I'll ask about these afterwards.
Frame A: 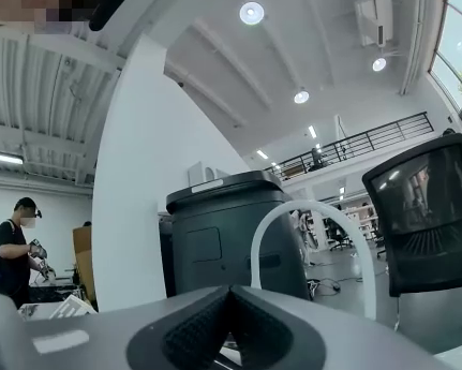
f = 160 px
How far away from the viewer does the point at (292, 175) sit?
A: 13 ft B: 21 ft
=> B
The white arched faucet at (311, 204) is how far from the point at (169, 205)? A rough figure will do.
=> 2 ft
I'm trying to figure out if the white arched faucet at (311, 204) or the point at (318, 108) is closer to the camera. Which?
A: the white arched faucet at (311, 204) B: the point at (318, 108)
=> A
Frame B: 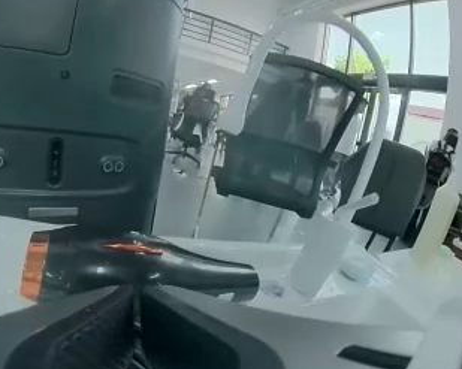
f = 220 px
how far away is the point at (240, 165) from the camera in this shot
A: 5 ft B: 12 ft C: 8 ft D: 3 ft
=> D
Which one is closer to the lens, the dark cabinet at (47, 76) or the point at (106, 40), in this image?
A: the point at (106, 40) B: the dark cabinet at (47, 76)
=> B
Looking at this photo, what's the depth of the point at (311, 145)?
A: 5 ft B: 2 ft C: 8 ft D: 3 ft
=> D
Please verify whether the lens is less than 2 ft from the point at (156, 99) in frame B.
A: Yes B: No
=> A
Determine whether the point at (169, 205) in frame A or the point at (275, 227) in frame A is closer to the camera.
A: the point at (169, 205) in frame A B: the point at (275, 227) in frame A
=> B
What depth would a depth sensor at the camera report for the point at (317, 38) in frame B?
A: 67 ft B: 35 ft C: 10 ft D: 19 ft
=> D
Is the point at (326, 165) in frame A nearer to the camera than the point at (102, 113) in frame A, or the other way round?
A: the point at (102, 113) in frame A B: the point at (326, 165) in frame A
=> A
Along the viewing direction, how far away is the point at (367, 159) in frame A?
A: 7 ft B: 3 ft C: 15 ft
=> C
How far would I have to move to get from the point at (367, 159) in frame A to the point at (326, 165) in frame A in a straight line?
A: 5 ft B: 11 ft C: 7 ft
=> A
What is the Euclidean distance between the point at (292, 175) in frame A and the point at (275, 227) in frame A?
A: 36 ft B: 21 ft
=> B
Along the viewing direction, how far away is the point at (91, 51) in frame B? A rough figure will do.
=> 1 ft
